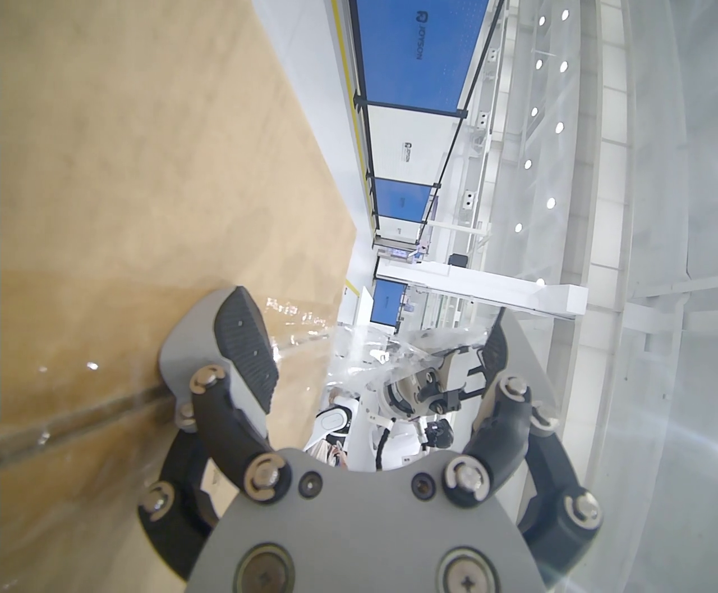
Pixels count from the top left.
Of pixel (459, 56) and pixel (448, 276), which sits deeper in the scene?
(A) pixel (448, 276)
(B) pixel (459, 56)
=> A
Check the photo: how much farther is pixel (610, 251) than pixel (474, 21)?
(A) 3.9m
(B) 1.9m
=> A
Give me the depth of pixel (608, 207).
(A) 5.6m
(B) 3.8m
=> A
